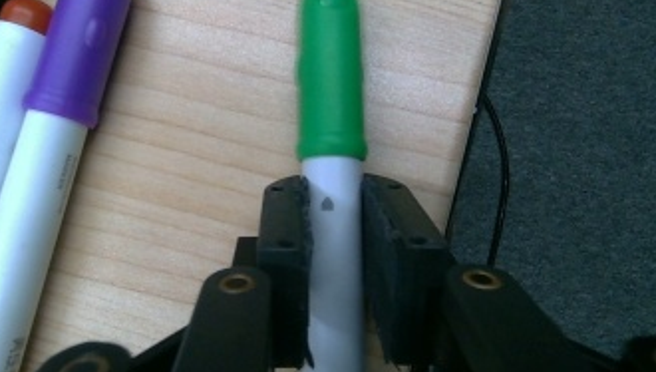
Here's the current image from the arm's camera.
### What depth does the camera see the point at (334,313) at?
0.086 m

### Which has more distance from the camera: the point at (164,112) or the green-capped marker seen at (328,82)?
the point at (164,112)

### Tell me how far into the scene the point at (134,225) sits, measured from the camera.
0.112 m

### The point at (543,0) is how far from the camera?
0.822 m

